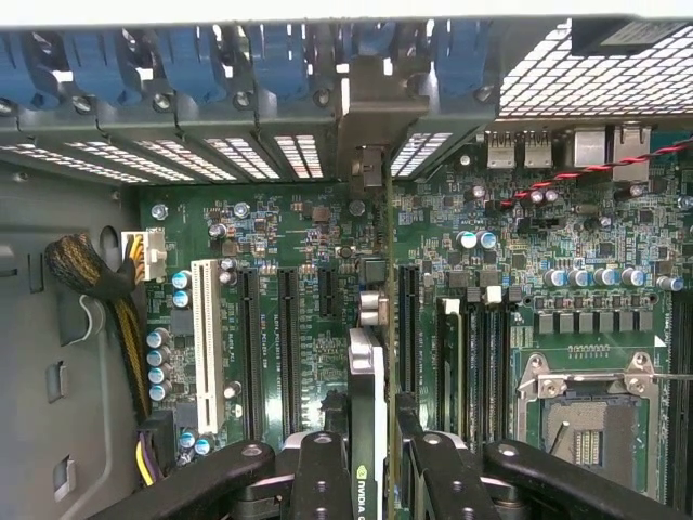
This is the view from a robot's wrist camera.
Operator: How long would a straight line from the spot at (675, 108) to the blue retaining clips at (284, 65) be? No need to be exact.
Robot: 17 cm
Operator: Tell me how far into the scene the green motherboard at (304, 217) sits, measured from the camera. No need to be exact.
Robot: 22 cm
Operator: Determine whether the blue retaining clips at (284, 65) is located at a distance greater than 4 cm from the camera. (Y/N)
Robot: Y
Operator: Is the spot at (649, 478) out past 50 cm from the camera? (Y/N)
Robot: N
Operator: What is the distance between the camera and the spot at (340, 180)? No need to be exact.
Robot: 21 cm
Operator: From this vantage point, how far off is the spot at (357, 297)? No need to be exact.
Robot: 22 cm
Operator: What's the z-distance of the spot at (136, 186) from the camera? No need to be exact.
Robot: 21 cm
